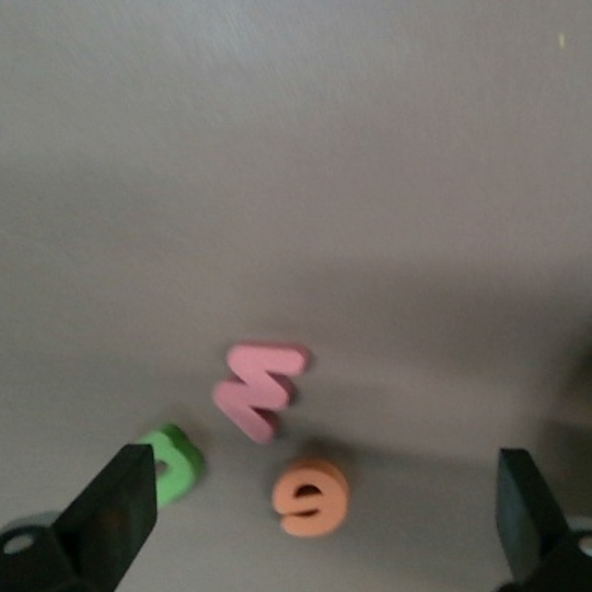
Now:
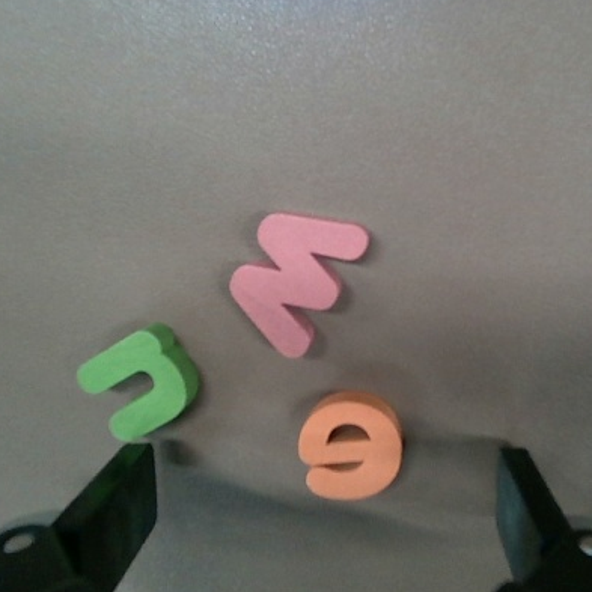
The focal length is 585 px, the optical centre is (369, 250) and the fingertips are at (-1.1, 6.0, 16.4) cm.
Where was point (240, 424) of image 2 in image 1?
[231, 490]
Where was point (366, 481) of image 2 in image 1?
[324, 522]
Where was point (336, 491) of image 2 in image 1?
[304, 531]
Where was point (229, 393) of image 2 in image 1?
[221, 472]
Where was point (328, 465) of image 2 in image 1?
[296, 514]
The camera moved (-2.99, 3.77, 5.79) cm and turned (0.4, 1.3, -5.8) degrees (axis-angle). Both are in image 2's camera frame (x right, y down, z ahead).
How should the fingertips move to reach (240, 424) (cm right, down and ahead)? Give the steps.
In image 1: (231, 490)
Lens distortion: small
Without the rotation = (231, 490) rotated by (-0.4, -1.3, 5.8) degrees = (192, 480)
Parallax in y = 480 - 424 = 56 px
Pixels from centre = 480 - 250 = 230 px
Depth = (focal length × move down - pixels from centre × move ahead) / parallax = (585 × 3.77 - 230 × 5.79) / 56 = (2205.45 - 1331.7) / 56 = 873.75 / 56 = 15.6 cm
Right of the camera = (x - centre x) × depth / focal length = (240 - 369) × 15.6 / 585 = -3.4 cm
Down from the camera = (y - centre y) × depth / focal length = (424 - 250) × 15.6 / 585 = 4.6 cm
From the fingertips = (right, down, depth) - fingertips = (-3.4, 4.6, 15.6) - (-1.1, 6.0, 16.4) = (-2.3, -1.4, -0.8) cm
Is that point where the fingertips would close? maybe
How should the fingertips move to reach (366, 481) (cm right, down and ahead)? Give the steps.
In image 1: (324, 522)
Lens distortion: small
Without the rotation = (324, 522) rotated by (-0.4, -1.3, 5.8) degrees = (283, 521)
Parallax in x = 283 - 366 = -83 px
Pixels from centre = 283 - 369 = -86 px
Depth = (focal length × move right - pixels from centre × move ahead) / parallax = (585 × (-2.99) - (-86) × 5.79) / (-83) = (-1749.15 - (-497.94)) / (-83) = -1251.21 / (-83) = 15.1 cm
Right of the camera = (x - centre x) × depth / focal length = (366 - 369) × 15.1 / 585 = -0.1 cm
Down from the camera = (y - centre y) × depth / focal length = (481 - 250) × 15.1 / 585 = 6.0 cm
From the fingertips = (right, down, depth) - fingertips = (-0.1, 6.0, 15.1) - (-1.1, 6.0, 16.4) = (1.0, 0.0, -1.3) cm
Is that point where the fingertips would close? yes
